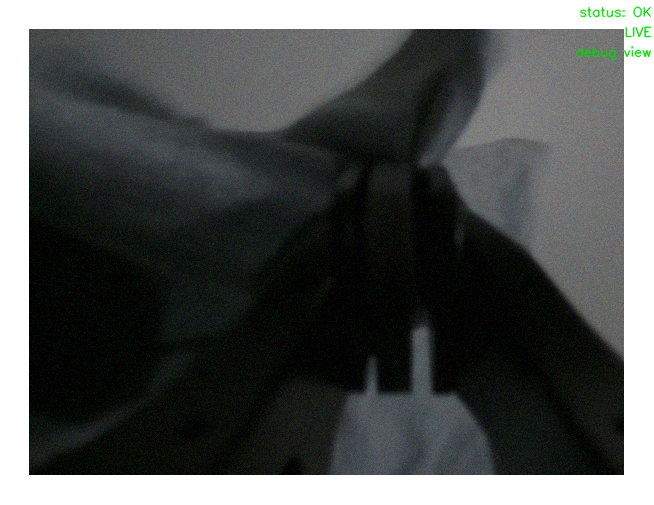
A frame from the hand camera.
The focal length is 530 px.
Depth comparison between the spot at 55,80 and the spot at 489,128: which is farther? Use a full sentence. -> Ranking the spot at 55,80 and the spot at 489,128 by depth, the farther comes out as the spot at 489,128.
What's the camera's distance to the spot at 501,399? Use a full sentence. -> From the lens, the spot at 501,399 is about 7.6 cm away.
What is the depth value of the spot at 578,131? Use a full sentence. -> Relative to the camera, the spot at 578,131 sits at a depth of 29.2 cm.
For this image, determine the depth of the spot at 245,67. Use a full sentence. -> The spot at 245,67 appears at a camera distance of 21.6 cm.
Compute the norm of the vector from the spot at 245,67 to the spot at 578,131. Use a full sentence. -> In the real scene, the spot at 245,67 and the spot at 578,131 are separated by 19.5 cm, point to point.
